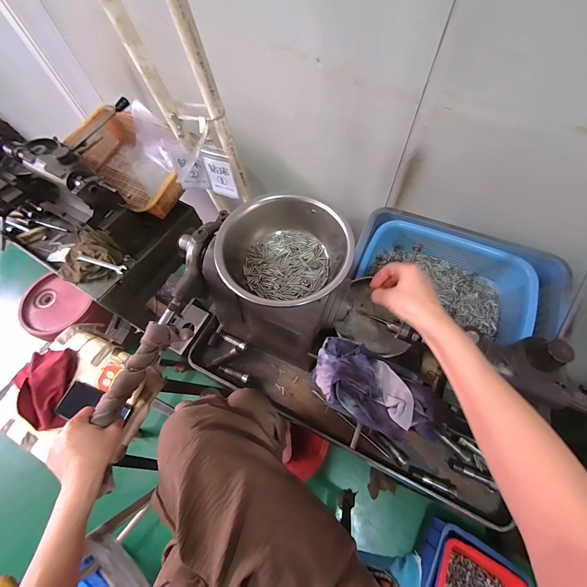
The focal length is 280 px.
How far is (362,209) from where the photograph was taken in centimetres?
86.9

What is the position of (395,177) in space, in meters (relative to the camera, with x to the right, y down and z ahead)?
(0.264, -0.300, 0.721)

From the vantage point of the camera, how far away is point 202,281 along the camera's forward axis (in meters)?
0.480

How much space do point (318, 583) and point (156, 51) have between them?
1.113 meters

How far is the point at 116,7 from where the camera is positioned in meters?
0.360

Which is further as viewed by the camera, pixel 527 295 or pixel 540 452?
pixel 527 295

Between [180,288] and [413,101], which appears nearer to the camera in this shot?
[180,288]

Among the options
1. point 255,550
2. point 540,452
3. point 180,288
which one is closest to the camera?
point 540,452

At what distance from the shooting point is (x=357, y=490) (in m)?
1.078

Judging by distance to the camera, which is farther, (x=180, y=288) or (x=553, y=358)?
(x=180, y=288)

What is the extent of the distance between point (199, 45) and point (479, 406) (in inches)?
21.46

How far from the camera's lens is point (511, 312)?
23.50 inches

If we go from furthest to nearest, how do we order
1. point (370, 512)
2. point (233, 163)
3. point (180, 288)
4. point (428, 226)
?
point (370, 512), point (428, 226), point (233, 163), point (180, 288)

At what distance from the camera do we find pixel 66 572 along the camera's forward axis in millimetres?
296

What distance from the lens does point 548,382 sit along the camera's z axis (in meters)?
0.366

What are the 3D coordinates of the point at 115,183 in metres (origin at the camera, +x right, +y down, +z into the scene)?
(-0.587, -0.364, 0.919)

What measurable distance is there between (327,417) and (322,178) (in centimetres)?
67.5

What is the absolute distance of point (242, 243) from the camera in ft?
1.331

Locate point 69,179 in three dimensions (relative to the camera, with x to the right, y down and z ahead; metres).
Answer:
(-0.485, -0.247, 0.602)

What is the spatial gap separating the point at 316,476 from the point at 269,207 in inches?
42.10

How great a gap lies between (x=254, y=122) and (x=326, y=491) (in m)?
1.271

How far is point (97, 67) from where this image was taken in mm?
1000

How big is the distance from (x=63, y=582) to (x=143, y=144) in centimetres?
105.2
